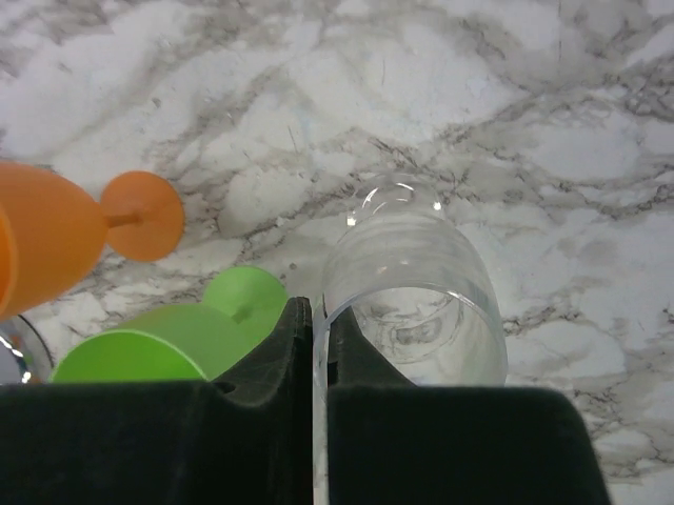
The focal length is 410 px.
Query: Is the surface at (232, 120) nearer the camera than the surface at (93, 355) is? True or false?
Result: False.
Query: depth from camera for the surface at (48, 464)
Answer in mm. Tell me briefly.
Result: Maybe 30 mm.
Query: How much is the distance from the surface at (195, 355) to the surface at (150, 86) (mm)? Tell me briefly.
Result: 241 mm or so.
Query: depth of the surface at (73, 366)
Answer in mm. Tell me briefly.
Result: Its depth is about 182 mm.
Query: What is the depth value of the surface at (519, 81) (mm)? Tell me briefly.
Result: Close to 297 mm.
